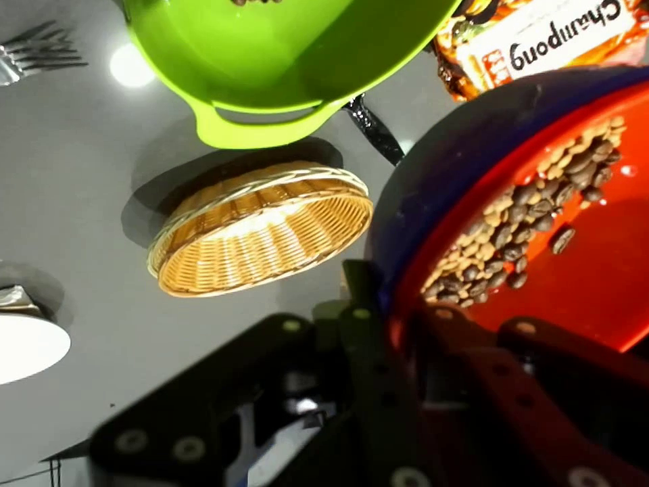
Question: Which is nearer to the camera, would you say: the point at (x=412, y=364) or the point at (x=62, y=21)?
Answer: I'd say the point at (x=412, y=364).

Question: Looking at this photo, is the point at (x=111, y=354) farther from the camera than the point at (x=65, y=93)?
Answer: yes

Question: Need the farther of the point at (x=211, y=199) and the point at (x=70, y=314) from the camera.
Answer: The point at (x=70, y=314) is farther.

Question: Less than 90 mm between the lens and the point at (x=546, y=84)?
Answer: no

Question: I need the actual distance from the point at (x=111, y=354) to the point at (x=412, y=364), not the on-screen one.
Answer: About 709 mm.

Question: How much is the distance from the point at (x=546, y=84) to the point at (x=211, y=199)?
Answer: Just about 335 mm.

